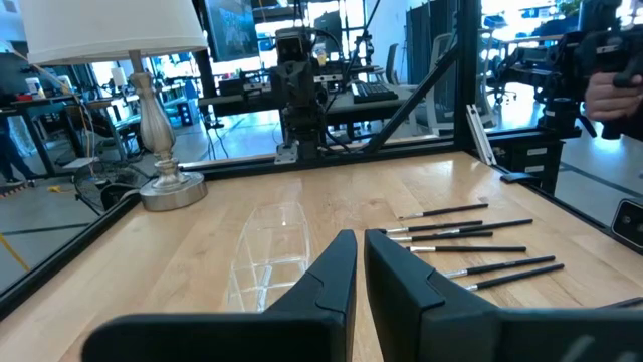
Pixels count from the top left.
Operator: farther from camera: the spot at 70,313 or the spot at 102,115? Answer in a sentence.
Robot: The spot at 102,115 is the more distant one.
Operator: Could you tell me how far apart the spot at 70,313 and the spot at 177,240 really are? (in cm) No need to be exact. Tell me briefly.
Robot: Around 16 cm.
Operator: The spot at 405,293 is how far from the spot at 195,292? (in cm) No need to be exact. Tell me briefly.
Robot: About 38 cm.
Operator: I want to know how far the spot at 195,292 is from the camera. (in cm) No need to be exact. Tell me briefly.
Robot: 39 cm from the camera.
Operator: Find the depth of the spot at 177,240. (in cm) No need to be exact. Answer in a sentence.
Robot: It's about 51 cm away.
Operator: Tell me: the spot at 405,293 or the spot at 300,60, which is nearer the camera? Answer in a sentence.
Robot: The spot at 405,293 is closer.
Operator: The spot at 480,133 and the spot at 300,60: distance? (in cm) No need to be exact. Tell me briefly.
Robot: ~41 cm
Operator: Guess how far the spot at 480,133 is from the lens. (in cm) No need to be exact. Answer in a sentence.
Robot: The spot at 480,133 sits about 70 cm away.
